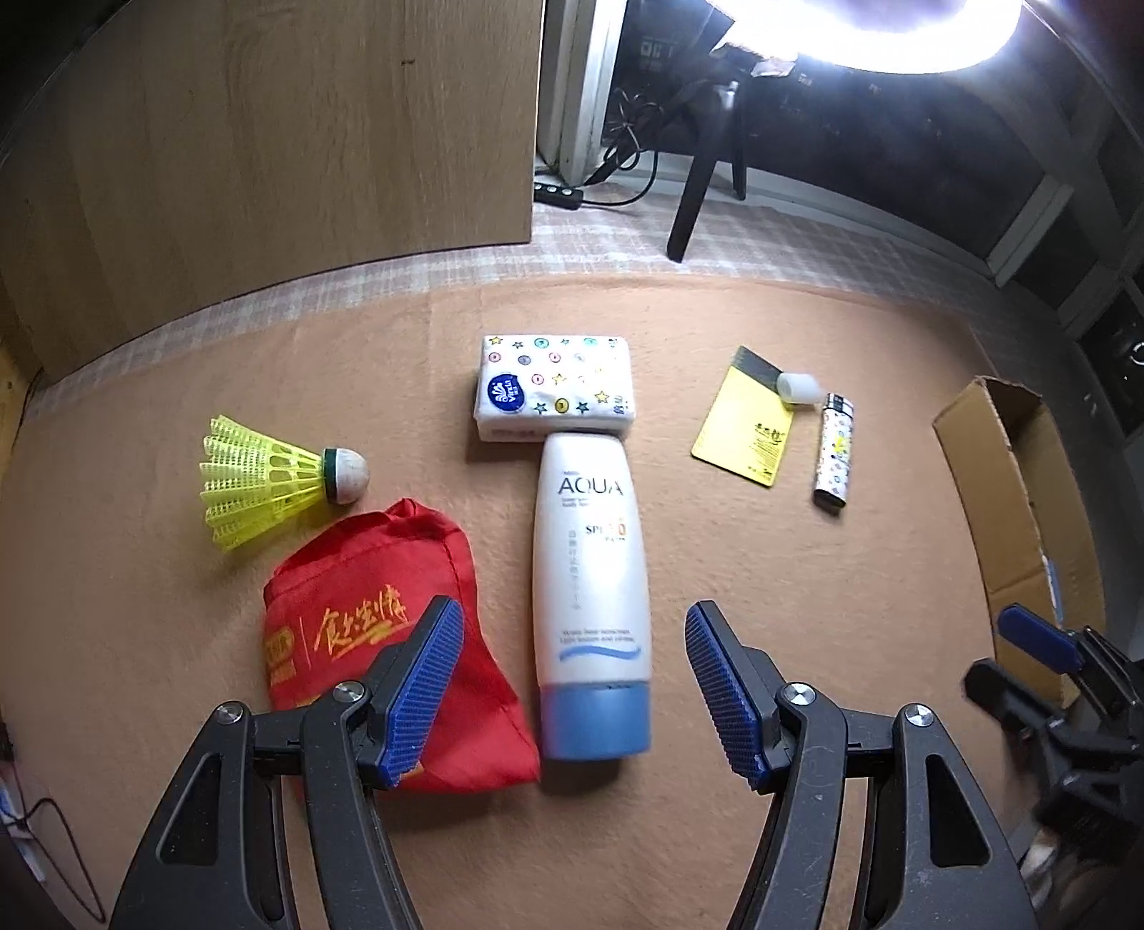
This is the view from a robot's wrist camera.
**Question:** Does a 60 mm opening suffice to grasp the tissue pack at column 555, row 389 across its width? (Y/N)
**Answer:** N

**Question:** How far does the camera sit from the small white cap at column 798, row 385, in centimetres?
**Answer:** 27.5 cm

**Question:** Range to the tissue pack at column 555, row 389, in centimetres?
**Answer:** 24.5 cm

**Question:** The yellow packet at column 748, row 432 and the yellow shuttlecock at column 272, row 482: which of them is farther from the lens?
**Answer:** the yellow packet

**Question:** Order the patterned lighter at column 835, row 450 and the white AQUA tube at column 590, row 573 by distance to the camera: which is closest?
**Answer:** the white AQUA tube

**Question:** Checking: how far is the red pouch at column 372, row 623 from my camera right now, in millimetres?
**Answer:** 152 mm

